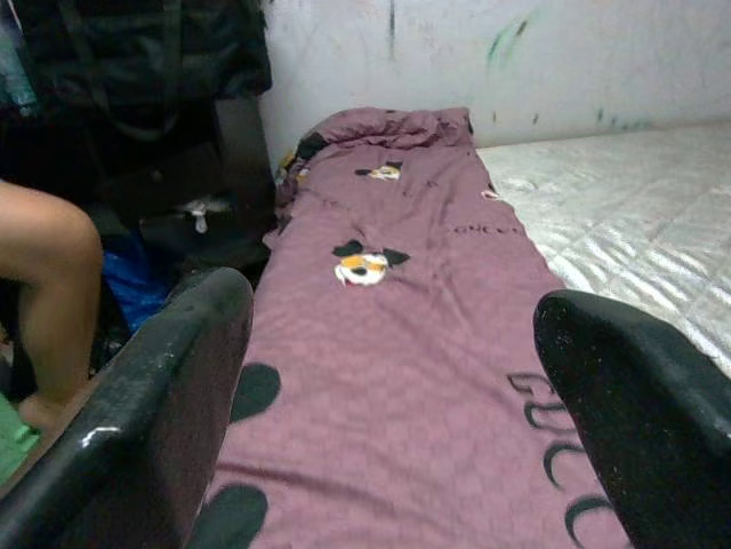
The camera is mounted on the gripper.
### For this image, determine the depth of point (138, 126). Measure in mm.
969 millimetres

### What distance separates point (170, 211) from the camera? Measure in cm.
109.8 centimetres

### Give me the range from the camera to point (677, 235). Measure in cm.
73.3 centimetres

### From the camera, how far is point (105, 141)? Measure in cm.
101.6 centimetres

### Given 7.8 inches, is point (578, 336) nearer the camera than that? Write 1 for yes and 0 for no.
1

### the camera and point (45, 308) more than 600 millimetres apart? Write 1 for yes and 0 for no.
1

